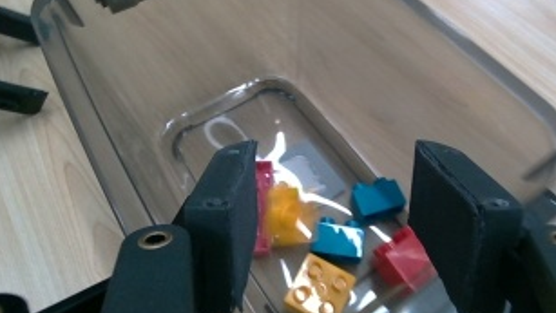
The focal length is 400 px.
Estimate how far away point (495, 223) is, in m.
0.069
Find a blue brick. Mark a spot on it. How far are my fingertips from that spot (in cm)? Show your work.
Where the fingertips would meet: pixel (334, 171), depth ≈ 11.2 cm
Blue brick: pixel (337, 245), depth ≈ 23.9 cm
Ahead = object depth - fingertip depth = 23.9 - 11.2 = 12.7 cm
Right of the fingertips ≈ 1.2 cm
Down from the fingertips ≈ 5.2 cm
Straight-line distance = sqrt(ahead^2 + right^2 + down^2) = sqrt(12.7^2 + 1.2^2 + 5.2^2) = 13.8 cm
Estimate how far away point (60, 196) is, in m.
0.278
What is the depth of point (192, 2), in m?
0.259
